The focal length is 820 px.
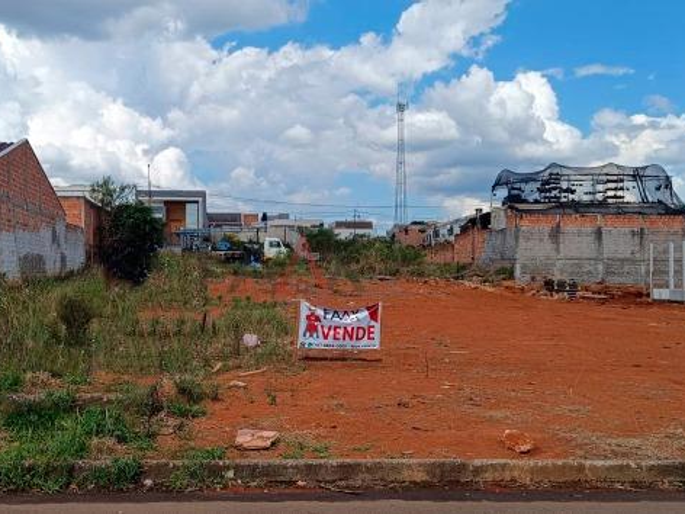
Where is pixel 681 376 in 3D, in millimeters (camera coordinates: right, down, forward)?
(4547, 1613, 11457)

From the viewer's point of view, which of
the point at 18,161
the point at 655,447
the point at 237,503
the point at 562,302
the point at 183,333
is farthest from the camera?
the point at 562,302

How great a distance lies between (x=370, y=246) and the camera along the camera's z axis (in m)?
57.0

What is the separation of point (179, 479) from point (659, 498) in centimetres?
350

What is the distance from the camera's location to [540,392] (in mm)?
9712

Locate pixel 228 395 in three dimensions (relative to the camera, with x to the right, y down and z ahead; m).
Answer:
(-1.25, 1.52, 8.97)

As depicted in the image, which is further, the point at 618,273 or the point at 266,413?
the point at 618,273

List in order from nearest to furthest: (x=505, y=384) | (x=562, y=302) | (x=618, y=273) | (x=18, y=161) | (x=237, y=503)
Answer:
(x=237, y=503)
(x=505, y=384)
(x=18, y=161)
(x=562, y=302)
(x=618, y=273)

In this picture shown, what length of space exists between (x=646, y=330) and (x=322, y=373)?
450 inches

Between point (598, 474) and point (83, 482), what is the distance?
3.91 metres

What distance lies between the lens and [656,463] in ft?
21.6

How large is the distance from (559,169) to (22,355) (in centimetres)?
4072

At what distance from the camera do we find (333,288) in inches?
1267

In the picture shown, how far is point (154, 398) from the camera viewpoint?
784 centimetres

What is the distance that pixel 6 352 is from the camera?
10076 millimetres

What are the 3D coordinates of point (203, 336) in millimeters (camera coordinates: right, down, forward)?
(-2228, 1271, 13116)

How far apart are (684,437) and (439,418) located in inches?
85.0

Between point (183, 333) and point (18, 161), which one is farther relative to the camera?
point (18, 161)

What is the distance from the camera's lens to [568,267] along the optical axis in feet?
135

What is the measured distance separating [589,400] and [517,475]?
3.20 m

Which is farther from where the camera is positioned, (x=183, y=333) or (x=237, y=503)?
(x=183, y=333)

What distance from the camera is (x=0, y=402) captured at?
7.45 m

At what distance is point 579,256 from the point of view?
41.2 meters
